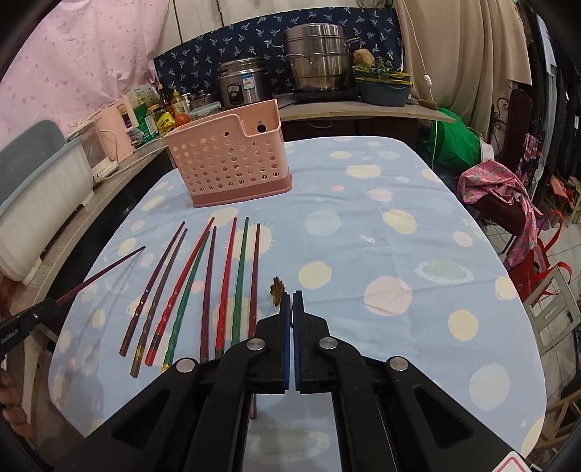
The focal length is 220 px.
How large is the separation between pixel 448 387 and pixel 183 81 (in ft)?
5.32

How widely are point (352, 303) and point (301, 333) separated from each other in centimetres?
13.0

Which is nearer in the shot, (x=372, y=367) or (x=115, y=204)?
(x=372, y=367)

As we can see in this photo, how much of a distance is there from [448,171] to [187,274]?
1088 millimetres

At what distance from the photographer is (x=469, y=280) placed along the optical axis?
188mm

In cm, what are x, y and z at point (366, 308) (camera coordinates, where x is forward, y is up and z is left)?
(19.6, -6.0, -7.0)

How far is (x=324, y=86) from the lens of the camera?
759 mm

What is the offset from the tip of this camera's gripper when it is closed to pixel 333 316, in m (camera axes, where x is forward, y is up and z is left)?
(0.068, -0.030, -0.037)

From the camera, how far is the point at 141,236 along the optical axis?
352 mm

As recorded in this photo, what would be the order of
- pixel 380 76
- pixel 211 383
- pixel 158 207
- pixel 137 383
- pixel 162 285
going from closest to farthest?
1. pixel 211 383
2. pixel 137 383
3. pixel 162 285
4. pixel 158 207
5. pixel 380 76

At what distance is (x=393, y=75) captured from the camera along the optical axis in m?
0.58

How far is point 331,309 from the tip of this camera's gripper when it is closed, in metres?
0.09

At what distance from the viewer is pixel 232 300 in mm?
228

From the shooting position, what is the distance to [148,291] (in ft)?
0.83

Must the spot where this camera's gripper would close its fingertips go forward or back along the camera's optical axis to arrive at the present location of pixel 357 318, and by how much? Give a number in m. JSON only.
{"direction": "forward", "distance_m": 0.062}

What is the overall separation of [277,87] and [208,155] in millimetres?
1086

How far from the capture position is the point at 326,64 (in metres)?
0.68

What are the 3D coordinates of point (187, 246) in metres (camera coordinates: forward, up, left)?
(0.306, -0.004, 0.154)

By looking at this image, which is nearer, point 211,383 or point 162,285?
point 211,383

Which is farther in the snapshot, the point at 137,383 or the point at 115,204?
the point at 115,204

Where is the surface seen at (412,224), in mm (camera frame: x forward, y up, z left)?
(261, 26, -156)

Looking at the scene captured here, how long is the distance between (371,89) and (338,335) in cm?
85.5

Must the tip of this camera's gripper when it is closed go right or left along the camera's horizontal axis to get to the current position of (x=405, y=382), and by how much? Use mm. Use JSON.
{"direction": "right", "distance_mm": 35}

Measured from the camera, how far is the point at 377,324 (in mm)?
183

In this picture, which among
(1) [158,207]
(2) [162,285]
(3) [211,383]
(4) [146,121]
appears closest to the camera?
(3) [211,383]

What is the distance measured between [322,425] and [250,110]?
0.41 meters

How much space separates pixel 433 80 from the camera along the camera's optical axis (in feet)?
2.53
